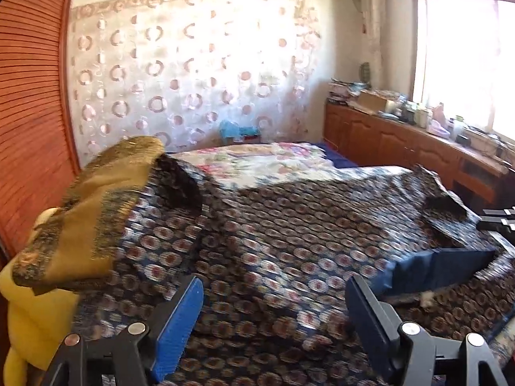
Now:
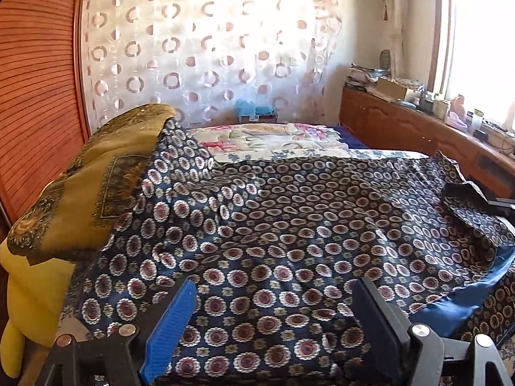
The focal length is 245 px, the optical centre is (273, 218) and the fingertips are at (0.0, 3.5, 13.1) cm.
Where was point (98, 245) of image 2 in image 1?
[99, 275]
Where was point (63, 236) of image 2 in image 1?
[65, 267]
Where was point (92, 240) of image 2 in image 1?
[93, 270]
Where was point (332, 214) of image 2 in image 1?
[312, 236]
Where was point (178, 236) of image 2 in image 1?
[174, 261]
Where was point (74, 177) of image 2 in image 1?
[72, 212]
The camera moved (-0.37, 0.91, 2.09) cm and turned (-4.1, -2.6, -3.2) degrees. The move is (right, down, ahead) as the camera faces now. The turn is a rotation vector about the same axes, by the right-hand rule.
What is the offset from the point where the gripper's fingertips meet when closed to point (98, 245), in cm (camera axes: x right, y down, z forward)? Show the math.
In image 1: (99, 275)
Lens distortion: too large to triangulate
Depth by eye ≈ 16.3 cm
Right of the camera ≈ -14.5 cm
Down from the camera ≈ 2.2 cm
Offset = (right, down, depth) − fingertips = (-14.5, 2.2, 16.3) − (0.0, 3.5, 13.1) = (-14.5, -1.3, 3.2) cm
Would the fingertips close on that exact spot? no
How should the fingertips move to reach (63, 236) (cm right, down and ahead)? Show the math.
In image 1: (65, 267)
Lens distortion: too large to triangulate
Depth by eye ≈ 15.4 cm
Right of the camera ≈ -18.4 cm
Down from the camera ≈ 1.5 cm
Offset = (right, down, depth) − fingertips = (-18.4, 1.5, 15.4) − (0.0, 3.5, 13.1) = (-18.4, -2.0, 2.3) cm
Would the fingertips close on that exact spot? no
